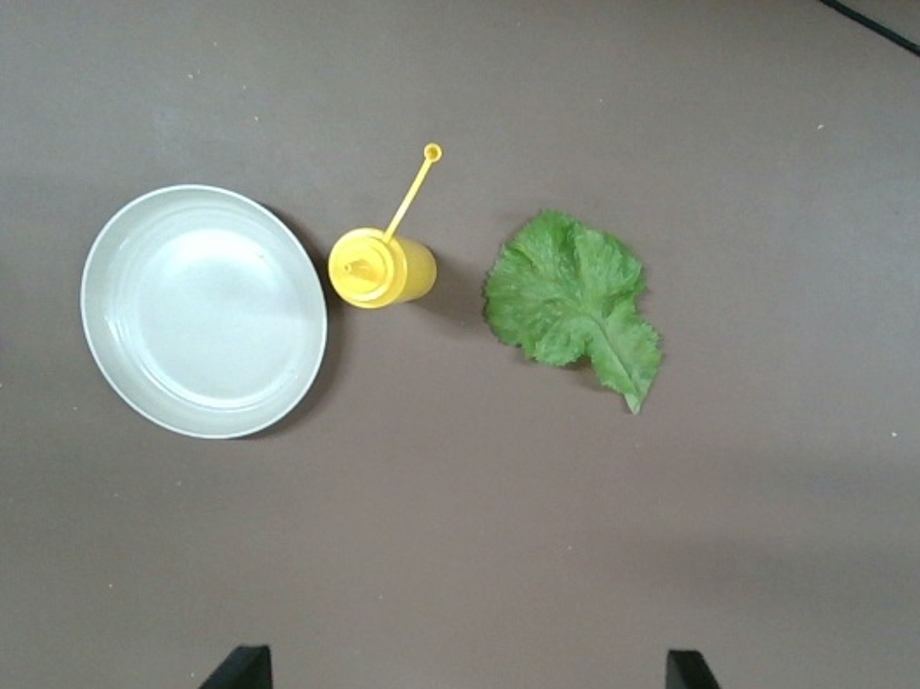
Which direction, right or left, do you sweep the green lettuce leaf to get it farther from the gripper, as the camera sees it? right
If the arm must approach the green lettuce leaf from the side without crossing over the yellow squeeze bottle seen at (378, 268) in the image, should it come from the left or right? right
